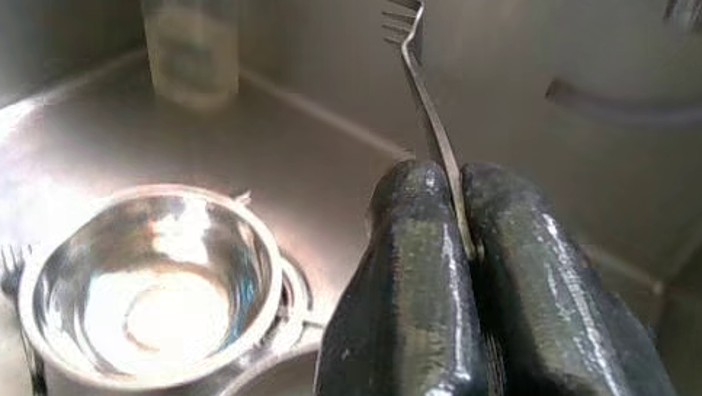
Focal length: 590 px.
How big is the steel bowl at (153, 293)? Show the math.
True size ≈ 13.3 cm
Edge pixels: (50, 362), (260, 222)
Size in the image = √((260 - 50)² + (362 - 222)²) = 252 px
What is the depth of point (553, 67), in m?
0.405
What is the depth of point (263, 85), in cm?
55.7
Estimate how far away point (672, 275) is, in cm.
41.1
